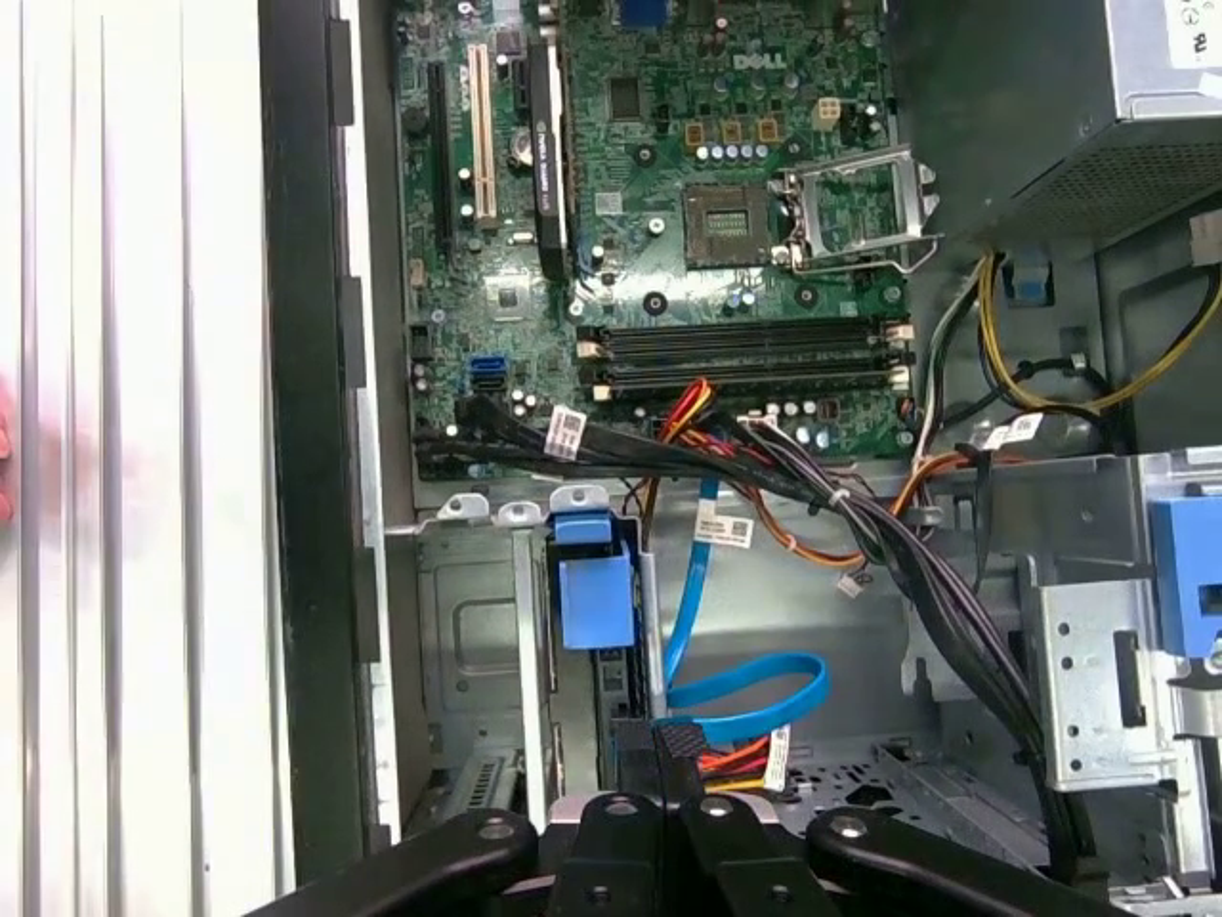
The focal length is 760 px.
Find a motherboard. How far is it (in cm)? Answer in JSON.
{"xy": [617, 234], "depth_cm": 37.3}
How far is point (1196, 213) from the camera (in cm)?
32.1
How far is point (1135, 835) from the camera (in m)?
0.232
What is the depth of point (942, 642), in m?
0.261
